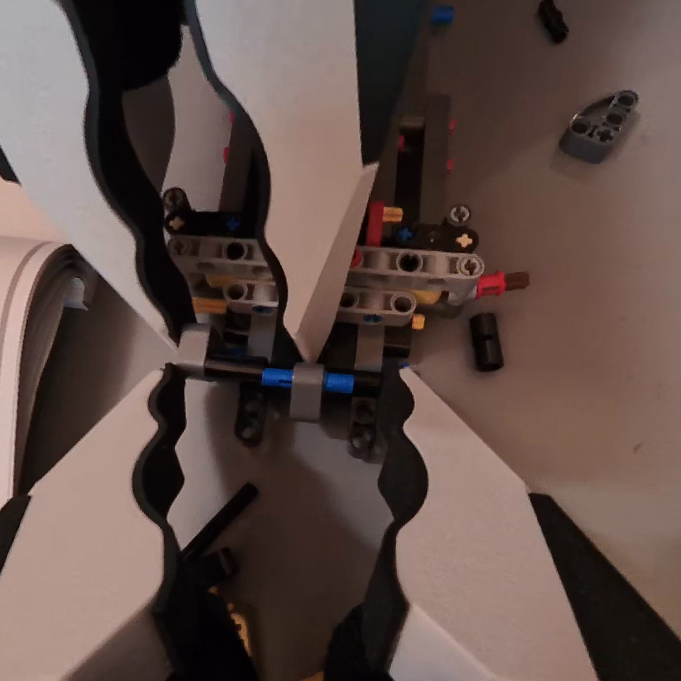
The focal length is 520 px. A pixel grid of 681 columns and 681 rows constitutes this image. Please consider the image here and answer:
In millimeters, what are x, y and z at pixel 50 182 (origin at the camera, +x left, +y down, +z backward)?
(62, -32, -111)

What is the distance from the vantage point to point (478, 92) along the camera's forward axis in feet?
0.680

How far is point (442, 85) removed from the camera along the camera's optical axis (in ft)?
0.685

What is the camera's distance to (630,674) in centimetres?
6.2

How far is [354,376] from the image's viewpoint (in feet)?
0.462

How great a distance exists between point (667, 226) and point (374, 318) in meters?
0.101

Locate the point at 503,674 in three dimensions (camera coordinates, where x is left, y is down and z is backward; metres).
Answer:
(-0.020, 0.041, -0.060)

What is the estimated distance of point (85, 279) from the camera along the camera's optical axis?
0.168m

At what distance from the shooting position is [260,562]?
5.45 inches

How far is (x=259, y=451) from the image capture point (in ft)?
0.499

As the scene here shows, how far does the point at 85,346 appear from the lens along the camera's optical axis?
166 millimetres
